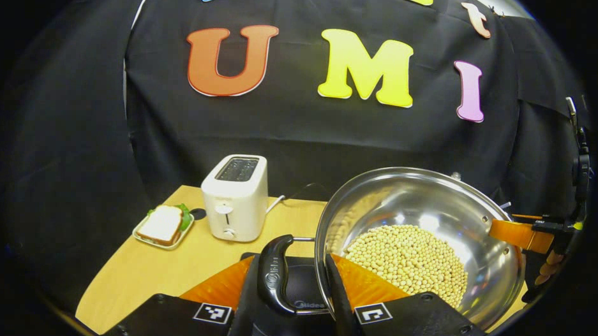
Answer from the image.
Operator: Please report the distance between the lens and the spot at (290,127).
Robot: 0.661 meters
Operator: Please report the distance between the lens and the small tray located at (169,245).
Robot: 0.345 meters
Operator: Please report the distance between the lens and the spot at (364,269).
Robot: 0.109 meters
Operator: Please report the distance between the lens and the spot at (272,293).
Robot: 0.099 meters
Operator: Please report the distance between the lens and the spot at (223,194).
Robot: 0.361 meters
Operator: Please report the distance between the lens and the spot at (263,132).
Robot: 0.662 meters
